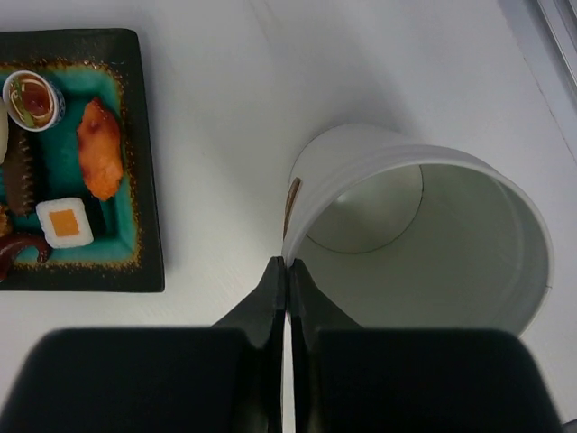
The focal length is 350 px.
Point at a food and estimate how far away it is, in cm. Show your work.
Position in the image: (97, 149)
Edges: (96, 97), (103, 200)
Apparent size = sqrt((103 - 96)^2 + (200 - 97)^2) = 103 px
True size: about 7.8 cm
Distance from the camera = focal length * true size / apparent size = 350 * 7.8 / 103 = 26.5 cm
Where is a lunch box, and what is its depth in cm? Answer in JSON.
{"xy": [424, 271], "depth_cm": 19.4}
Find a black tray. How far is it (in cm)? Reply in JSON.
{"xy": [149, 180], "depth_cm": 27.6}
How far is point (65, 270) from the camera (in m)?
0.304
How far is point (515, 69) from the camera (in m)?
0.260
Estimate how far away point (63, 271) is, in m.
0.305
